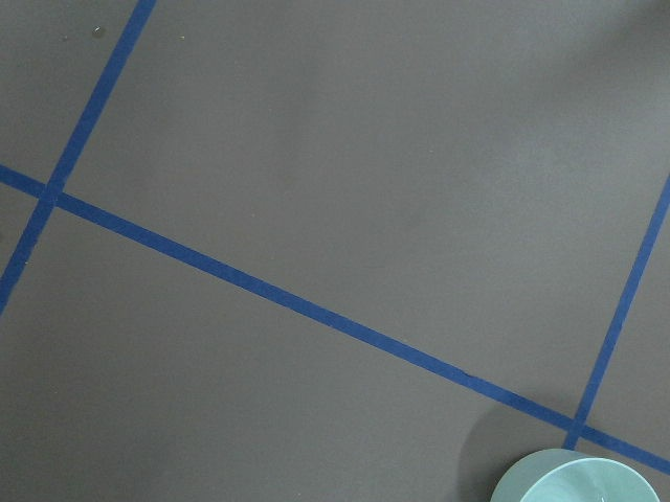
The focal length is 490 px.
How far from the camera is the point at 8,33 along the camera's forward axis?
30.4 centimetres

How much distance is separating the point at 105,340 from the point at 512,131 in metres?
0.314

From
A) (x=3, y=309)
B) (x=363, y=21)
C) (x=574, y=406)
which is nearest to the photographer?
(x=3, y=309)

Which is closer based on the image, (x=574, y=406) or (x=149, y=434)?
(x=149, y=434)

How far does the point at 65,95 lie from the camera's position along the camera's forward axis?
0.310 metres

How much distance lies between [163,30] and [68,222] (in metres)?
0.139

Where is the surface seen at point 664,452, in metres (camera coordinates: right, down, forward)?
(0.252, 0.153, 0.369)

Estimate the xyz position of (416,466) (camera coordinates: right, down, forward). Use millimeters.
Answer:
(57, 151, 343)

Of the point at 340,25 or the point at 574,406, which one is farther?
the point at 574,406

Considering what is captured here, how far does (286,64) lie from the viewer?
32.9cm

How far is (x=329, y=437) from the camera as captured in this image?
1.098ft

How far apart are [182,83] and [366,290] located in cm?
18.5

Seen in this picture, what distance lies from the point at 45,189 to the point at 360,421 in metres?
0.258

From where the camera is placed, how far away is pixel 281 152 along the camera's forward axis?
0.329 m

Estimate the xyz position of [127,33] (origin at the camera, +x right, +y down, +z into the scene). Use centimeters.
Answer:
(-13.5, -14.2, 31.4)

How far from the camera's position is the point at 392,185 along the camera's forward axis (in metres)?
0.339

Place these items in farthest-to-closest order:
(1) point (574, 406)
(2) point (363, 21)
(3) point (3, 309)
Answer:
1. (1) point (574, 406)
2. (2) point (363, 21)
3. (3) point (3, 309)

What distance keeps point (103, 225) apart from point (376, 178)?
0.601 ft

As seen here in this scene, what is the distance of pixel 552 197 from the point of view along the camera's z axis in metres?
0.356

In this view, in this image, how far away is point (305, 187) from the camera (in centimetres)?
33.1

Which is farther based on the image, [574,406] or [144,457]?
[574,406]

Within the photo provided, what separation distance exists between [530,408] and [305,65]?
0.292 meters

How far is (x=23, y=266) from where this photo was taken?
1.007 feet
